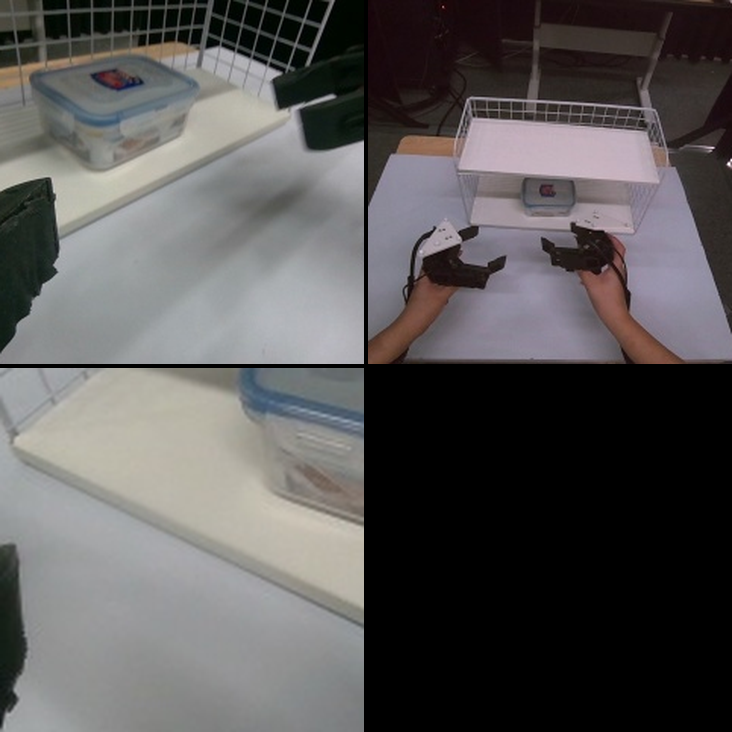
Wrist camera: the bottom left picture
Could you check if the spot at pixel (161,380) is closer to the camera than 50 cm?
yes

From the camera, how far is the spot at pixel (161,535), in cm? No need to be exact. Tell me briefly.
Measured from the camera, the spot at pixel (161,535) is 25 cm away.

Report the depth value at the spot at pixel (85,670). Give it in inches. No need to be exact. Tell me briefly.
The range from the camera to the spot at pixel (85,670) is 8 in.

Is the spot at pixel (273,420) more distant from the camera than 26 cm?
no

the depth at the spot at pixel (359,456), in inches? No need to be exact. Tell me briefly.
From the viewpoint of this photo, the spot at pixel (359,456) is 7 in away.

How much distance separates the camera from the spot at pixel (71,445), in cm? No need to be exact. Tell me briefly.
The distance from the camera to the spot at pixel (71,445) is 28 cm.

